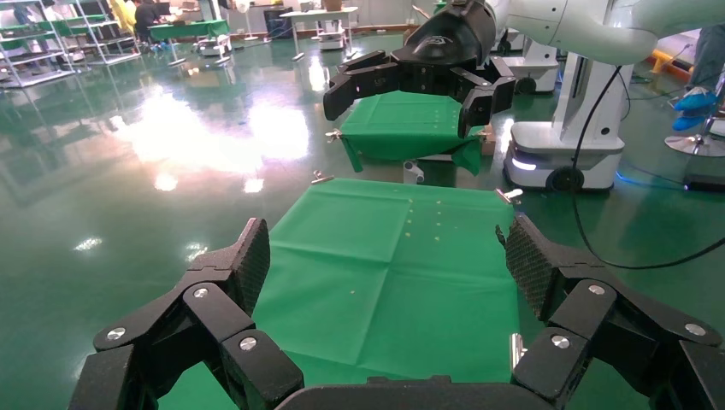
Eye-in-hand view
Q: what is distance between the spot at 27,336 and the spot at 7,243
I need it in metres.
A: 0.77 metres
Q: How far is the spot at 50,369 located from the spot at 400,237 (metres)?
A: ~1.36 metres
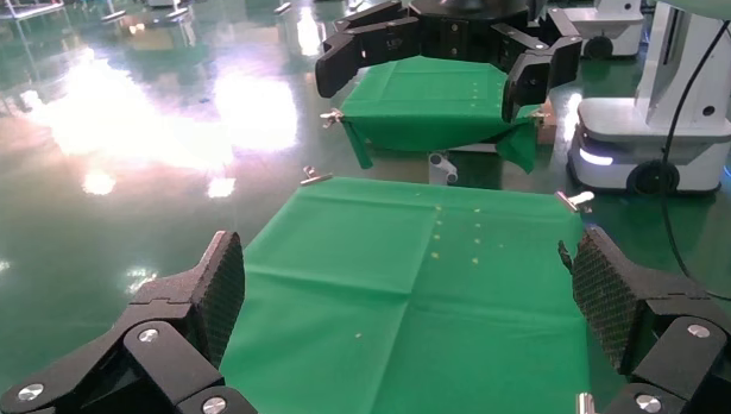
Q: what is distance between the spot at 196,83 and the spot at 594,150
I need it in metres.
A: 2.63 metres
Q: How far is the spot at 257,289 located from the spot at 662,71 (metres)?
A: ~1.76 metres
